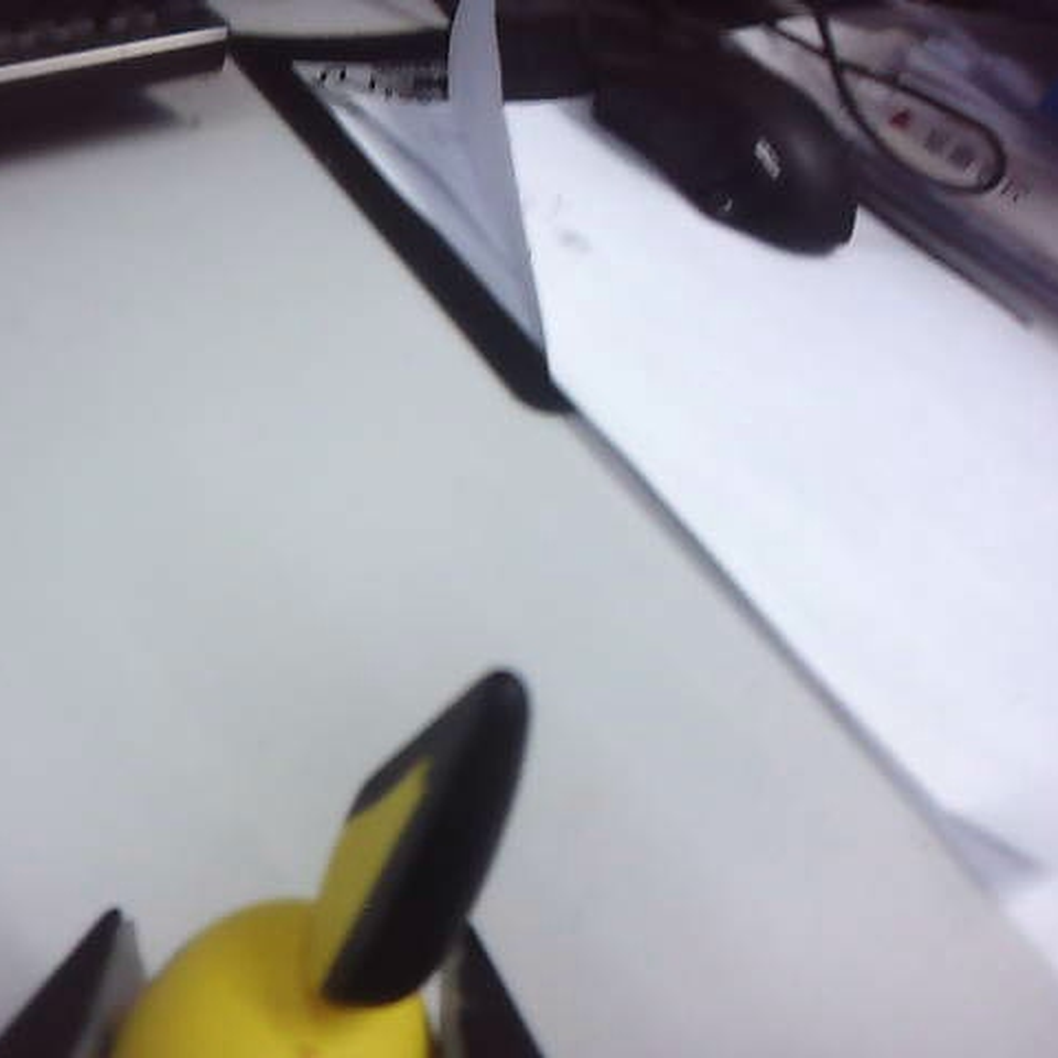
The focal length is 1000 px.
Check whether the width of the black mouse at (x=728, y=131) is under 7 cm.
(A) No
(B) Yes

B

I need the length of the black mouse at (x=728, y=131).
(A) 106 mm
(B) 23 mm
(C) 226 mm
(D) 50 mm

A

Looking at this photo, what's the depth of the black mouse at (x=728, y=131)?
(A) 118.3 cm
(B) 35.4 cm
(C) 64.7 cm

B

